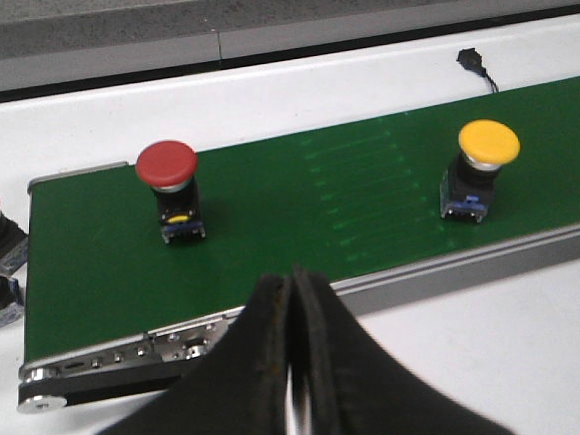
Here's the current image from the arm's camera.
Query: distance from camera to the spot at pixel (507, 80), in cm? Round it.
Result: The spot at pixel (507, 80) has a depth from the camera of 57 cm.
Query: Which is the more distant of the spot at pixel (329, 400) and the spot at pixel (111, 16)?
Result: For the spot at pixel (329, 400) versus the spot at pixel (111, 16), the deeper object is the spot at pixel (111, 16).
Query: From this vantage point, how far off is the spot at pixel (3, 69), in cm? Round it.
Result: From the viewpoint of this photo, the spot at pixel (3, 69) is 52 cm away.
